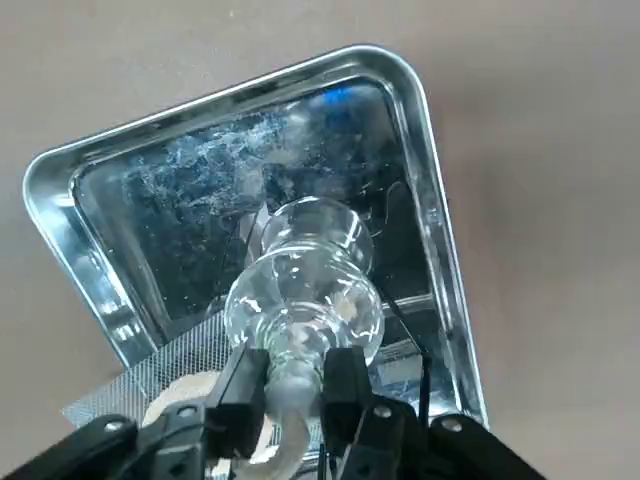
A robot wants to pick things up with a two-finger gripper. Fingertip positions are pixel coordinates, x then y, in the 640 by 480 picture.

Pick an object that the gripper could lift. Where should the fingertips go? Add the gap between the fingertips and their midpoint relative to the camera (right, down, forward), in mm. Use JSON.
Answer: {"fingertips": [[276, 40], [280, 121]], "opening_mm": 36, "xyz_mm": [-21, -76, 182]}

